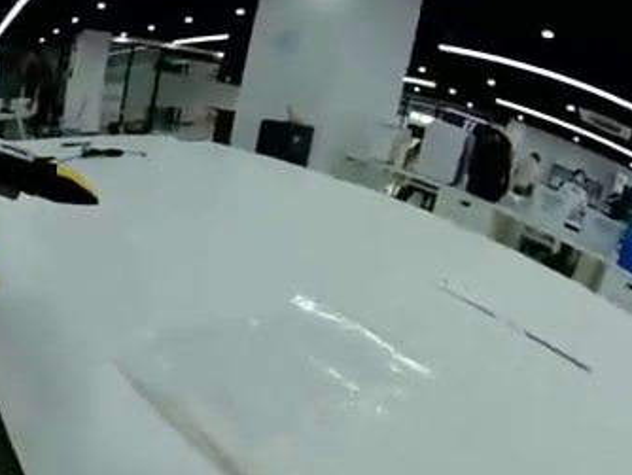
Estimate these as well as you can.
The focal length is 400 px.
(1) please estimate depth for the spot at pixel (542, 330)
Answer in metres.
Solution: 0.557
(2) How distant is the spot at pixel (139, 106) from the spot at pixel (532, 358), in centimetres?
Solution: 584.7
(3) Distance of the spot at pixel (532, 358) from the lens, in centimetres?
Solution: 45.4
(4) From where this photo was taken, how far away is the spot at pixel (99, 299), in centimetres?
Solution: 34.3
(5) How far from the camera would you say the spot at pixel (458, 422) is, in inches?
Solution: 11.8
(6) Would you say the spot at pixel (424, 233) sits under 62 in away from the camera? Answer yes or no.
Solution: Yes.
